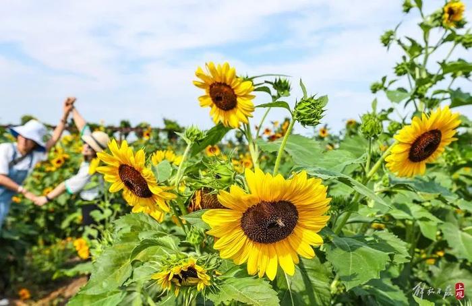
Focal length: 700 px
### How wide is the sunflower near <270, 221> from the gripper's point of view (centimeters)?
16.5 centimetres

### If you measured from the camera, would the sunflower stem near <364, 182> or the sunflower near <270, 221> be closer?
The sunflower

